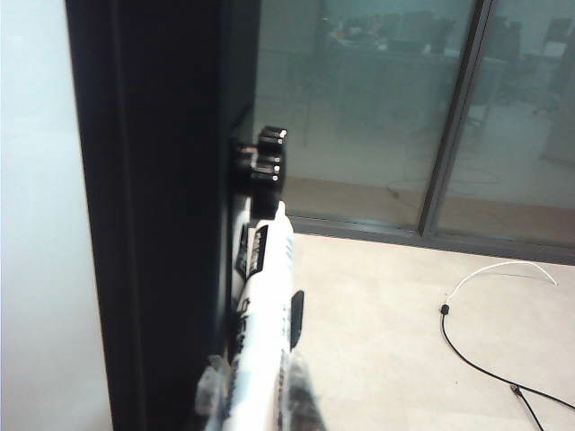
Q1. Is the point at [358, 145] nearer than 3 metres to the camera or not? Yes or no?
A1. Yes

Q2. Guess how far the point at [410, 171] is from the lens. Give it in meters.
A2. About 1.84 metres

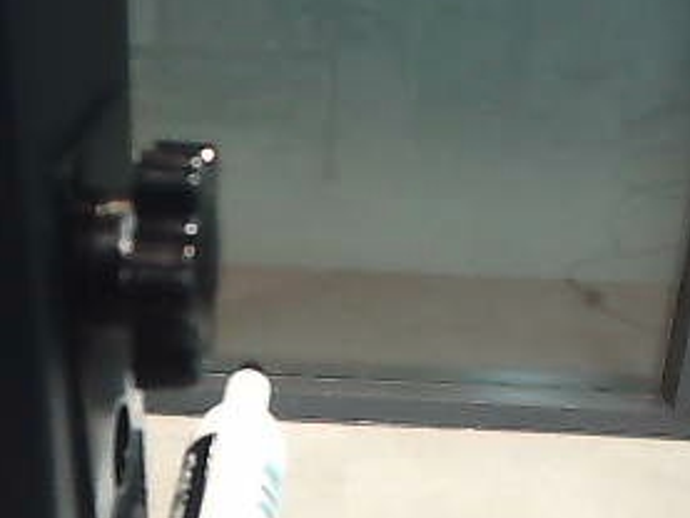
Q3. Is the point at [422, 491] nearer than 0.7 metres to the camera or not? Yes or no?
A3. No

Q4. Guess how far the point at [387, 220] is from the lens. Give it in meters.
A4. About 1.86 metres

